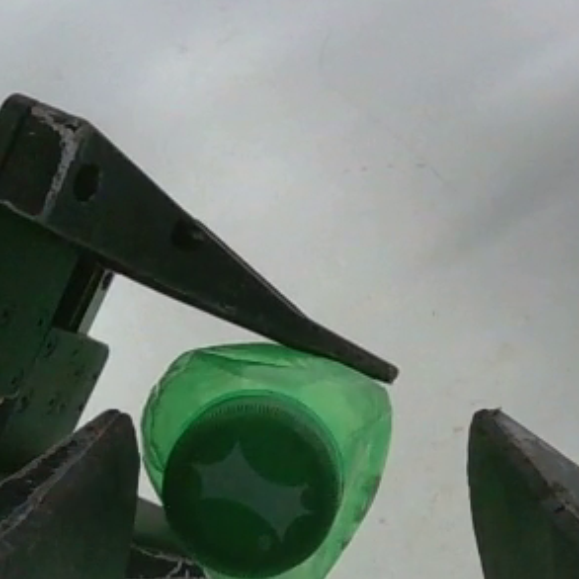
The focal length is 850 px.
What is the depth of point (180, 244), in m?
0.192
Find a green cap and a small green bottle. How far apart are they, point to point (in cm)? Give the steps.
Green cap: pixel (251, 479), depth ≈ 13.9 cm
Small green bottle: pixel (263, 425), depth ≈ 14.1 cm
Difference across the image ≈ 0.9 cm
Depth difference = 14.1 − 13.9 = 0.2 cm
Straight-line distance = √(difference across the image² + depth difference²) = √(0.9² + 0.2²) = 0.9 cm
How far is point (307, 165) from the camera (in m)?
0.545
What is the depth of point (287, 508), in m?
0.137
